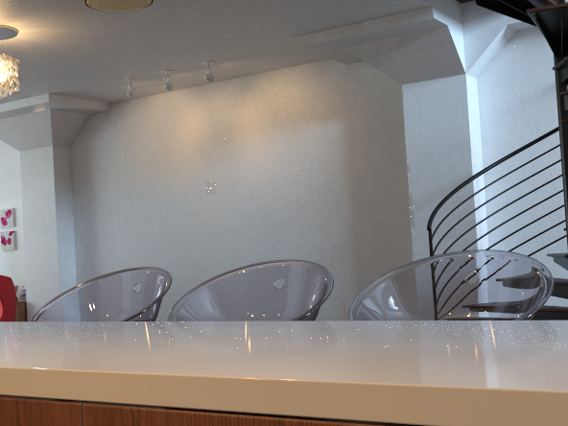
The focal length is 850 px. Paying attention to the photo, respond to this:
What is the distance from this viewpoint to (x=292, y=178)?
8.92 meters

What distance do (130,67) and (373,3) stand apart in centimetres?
275

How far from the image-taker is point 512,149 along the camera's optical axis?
7.76 meters

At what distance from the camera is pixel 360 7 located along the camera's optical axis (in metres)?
6.94

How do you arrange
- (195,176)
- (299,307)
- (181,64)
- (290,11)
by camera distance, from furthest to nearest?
(195,176), (181,64), (290,11), (299,307)

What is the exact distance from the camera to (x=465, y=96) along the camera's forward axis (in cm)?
768

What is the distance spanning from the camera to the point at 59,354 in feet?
5.41

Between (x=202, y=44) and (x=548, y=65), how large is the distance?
3.04m

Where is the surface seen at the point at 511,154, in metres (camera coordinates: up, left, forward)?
(0.47, -1.83, 7.03)

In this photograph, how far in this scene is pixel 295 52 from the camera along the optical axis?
8308mm

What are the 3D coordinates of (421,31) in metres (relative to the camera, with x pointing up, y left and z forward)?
(1.57, -1.18, 7.49)

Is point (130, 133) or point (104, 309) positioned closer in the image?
point (104, 309)

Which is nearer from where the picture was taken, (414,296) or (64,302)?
(414,296)

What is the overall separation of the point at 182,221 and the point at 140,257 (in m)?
0.76

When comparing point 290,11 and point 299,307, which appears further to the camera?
point 290,11

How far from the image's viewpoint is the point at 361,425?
1.12 meters

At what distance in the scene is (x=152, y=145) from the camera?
9903 millimetres

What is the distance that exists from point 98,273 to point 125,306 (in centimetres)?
739

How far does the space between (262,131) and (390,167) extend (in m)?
1.54

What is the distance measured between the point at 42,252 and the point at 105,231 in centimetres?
87

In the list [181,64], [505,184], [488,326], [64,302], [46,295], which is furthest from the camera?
[46,295]

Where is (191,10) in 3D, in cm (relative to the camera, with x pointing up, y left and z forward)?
(159, 73, 666)

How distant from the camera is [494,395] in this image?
103cm
